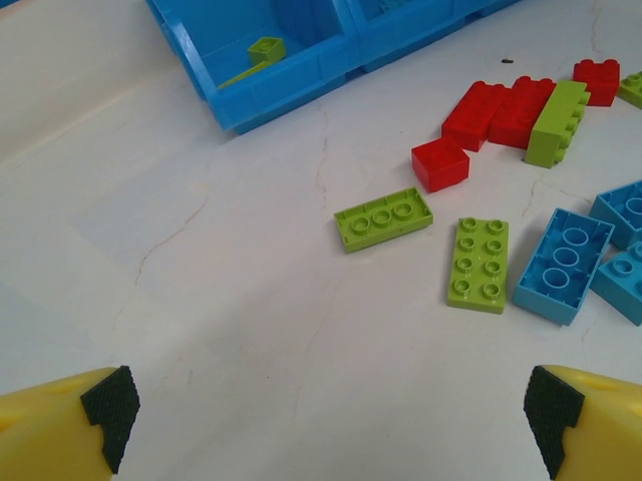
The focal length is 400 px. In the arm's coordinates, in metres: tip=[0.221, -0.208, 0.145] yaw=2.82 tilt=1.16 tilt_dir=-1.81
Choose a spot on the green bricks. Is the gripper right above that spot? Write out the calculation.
Green bricks: at (381, 219)
Where the gripper would land: below the picture
Offset right in the picture ≈ 0.017 m
Offset up in the picture ≈ 0.158 m
Picture right, in the arm's axes = (cos(yaw), sin(yaw)) = (cos(2.82), sin(2.82)) = (-0.949, 0.316)
Picture up, in the arm's axes = (-sin(yaw), cos(yaw)) = (-0.316, -0.949)
Move = offset right × picture right + offset up × picture up = 0.017 × (-0.949, 0.316) + 0.158 × (-0.316, -0.949) = (-0.066, -0.145) m
Target = tip + move = (0.221, -0.208) + (-0.066, -0.145) = (0.155, -0.353) m
Length of the move = √((-0.066)² + (-0.145)²) = 0.159 m
Lined up (within 0.02 m)? 0.159 ≥ 0.02, so no
